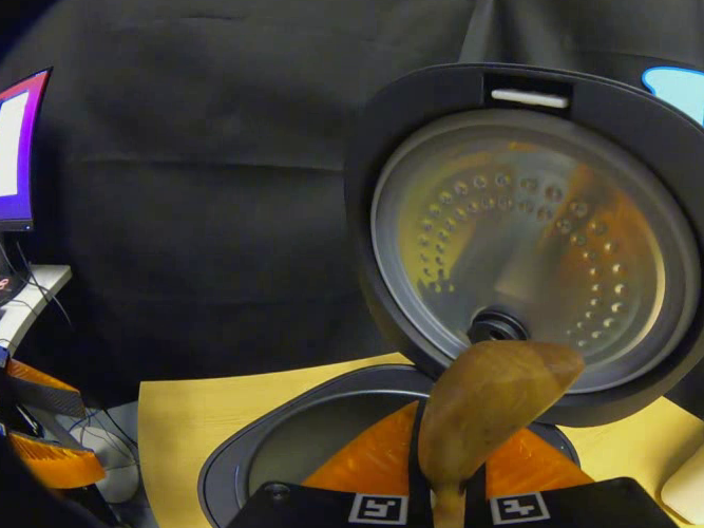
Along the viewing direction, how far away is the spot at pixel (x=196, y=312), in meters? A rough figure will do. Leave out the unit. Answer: 0.85
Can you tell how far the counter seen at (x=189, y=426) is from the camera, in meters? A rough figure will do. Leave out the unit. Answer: 0.43
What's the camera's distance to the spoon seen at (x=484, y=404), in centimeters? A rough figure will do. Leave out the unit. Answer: 8
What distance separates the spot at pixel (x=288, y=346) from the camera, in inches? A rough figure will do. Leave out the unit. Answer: 40
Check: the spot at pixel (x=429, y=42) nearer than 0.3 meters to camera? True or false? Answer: false
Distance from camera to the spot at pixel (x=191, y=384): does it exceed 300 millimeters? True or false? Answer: true
